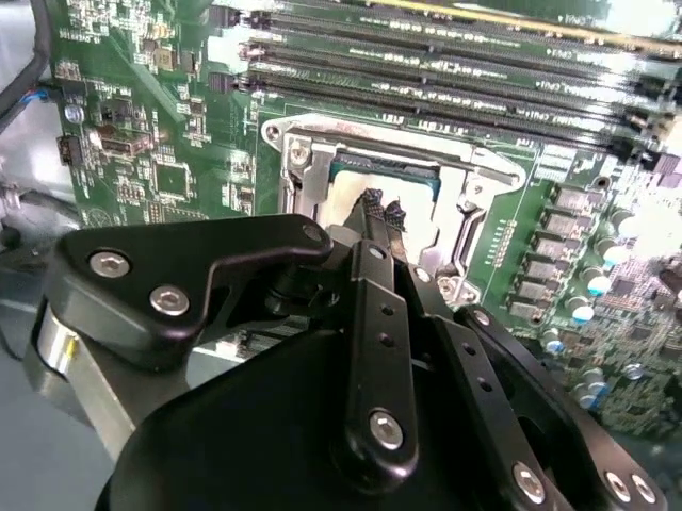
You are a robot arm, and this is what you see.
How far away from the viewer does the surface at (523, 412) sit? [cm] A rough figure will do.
10 cm
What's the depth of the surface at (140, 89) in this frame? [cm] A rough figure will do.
17 cm
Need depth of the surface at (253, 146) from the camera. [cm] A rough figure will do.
17 cm
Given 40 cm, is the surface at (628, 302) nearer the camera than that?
yes
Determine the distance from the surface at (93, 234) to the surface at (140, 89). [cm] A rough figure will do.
12 cm
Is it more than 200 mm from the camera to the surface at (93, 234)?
no
